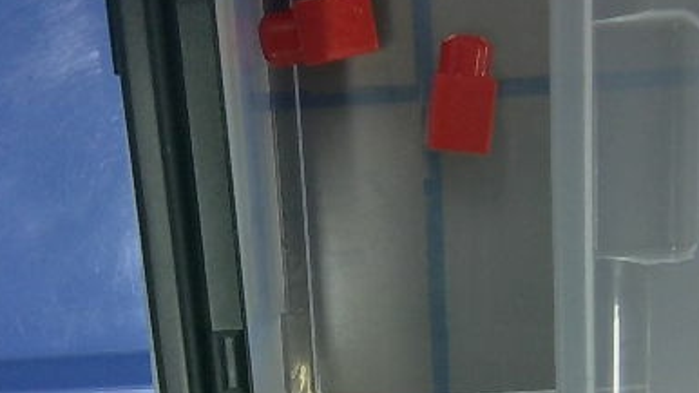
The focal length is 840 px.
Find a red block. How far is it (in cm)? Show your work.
Position in the image: (462, 105)
Opposite edges: (457, 150), (469, 35)
Size in the image = √((469 - 457)² + (150 - 35)²) = 116 px
Real size ≈ 5.7 cm
Distance = focal length × real size / size in the image = 840 × 5.7 / 116 = 41.3 cm
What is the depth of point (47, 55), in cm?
43.7
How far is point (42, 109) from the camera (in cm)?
44.3
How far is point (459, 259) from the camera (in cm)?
46.8
